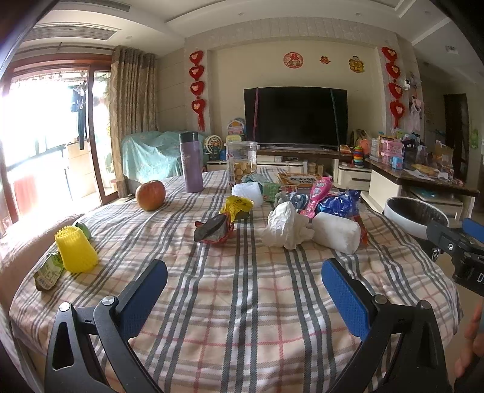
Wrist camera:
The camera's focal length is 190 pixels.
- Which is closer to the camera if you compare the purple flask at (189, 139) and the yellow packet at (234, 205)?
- The yellow packet
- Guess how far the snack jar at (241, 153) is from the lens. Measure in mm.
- 541 millimeters
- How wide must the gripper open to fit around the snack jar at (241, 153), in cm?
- 9.0 centimeters
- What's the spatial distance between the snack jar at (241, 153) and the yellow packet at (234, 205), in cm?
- 23.2 centimeters
